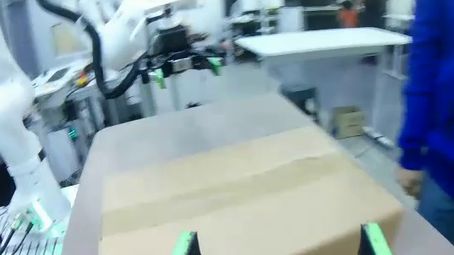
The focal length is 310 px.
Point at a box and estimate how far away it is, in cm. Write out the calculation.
Position in the image: (348, 118)
Opposite edges: (348, 105), (348, 137)
Span in the image = 137 - 105 = 32 px
Physical span ≈ 25.4 cm
Distance = focal length * physical span / span in the image = 310 * 25.4 / 32 = 246.1 cm
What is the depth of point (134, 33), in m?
0.541
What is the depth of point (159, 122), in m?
0.861
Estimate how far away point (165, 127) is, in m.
0.826
